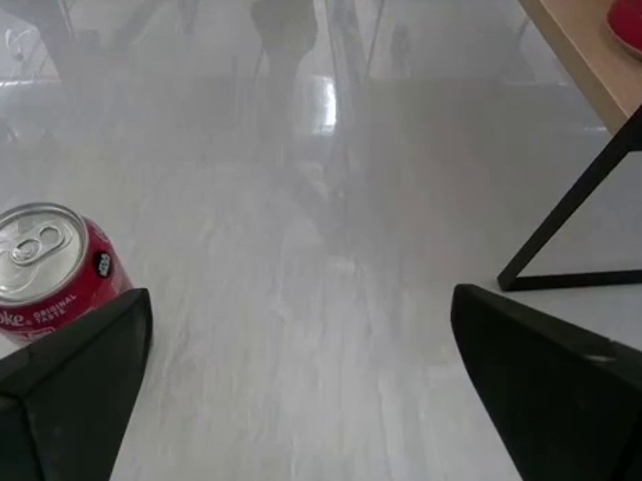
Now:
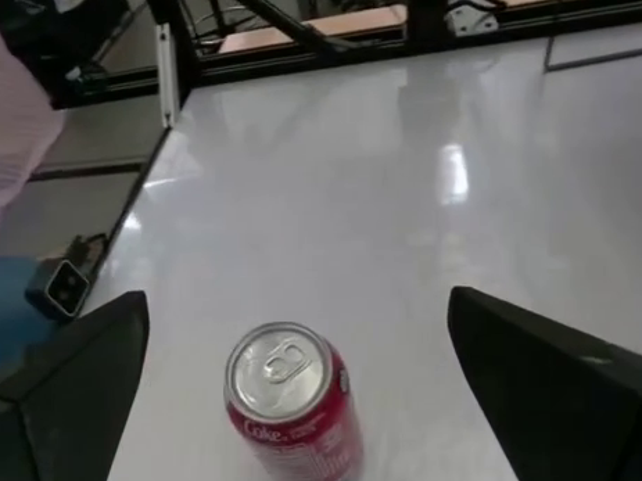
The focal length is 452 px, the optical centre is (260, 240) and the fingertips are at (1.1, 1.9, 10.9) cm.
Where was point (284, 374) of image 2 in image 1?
[35, 256]
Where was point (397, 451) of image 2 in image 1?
[189, 342]
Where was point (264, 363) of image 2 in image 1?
[14, 246]
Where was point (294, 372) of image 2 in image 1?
[46, 253]
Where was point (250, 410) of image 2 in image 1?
out of view
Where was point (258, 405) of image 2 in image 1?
[1, 288]
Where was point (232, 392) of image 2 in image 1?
out of view
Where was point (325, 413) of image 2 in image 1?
[76, 296]
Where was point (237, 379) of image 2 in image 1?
out of view
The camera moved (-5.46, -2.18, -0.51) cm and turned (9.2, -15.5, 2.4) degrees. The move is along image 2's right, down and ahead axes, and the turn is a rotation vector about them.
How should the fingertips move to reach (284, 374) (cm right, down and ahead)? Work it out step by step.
In image 1: (35, 256)
Lens distortion: small
Corrected for the turn = (35, 256) rotated by (-9.2, 15.5, -2.4) degrees = (172, 332)
Disparity in x = 172 - 284 = -112 px
Pixels from centre = 172 - 260 = -88 px
Depth = (focal length * move right - pixels from centre * move ahead) / disparity = (452 * (-5.46) - (-88) * (-0.51)) / (-112) = (-2467.92 - 44.88) / (-112) = -2512.8 / (-112) = 22.4 cm
Right of the camera = (x - centre x) * depth / focal length = (284 - 260) * 22.4 / 452 = 1.2 cm
Down from the camera = (y - centre y) * depth / focal length = (374 - 240) * 22.4 / 452 = 6.6 cm
Offset = (right, down, depth) - fingertips = (1.2, 6.6, 22.4) - (1.1, 1.9, 10.9) = (0.1, 4.7, 11.5) cm
Between the fingers? no
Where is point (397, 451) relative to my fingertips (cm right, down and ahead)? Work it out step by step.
In image 1: (189, 342)
Lens distortion: small
Corrected for the turn = (189, 342) rotated by (-9.2, 15.5, -2.4) degrees = (318, 422)
Disparity in x = 318 - 397 = -79 px
Pixels from centre = 318 - 260 = 58 px
Depth = (focal length * move right - pixels from centre * move ahead) / disparity = (452 * (-5.46) - 58 * (-0.51)) / (-79) = (-2467.92 - (-29.58)) / (-79) = -2438.34 / (-79) = 30.9 cm
Right of the camera = (x - centre x) * depth / focal length = (397 - 260) * 30.9 / 452 = 9.4 cm
Down from the camera = (y - centre y) * depth / focal length = (451 - 240) * 30.9 / 452 = 14.4 cm
Offset = (right, down, depth) - fingertips = (9.4, 14.4, 30.9) - (1.1, 1.9, 10.9) = (8.3, 12.5, 20.0) cm
Between the fingers? no
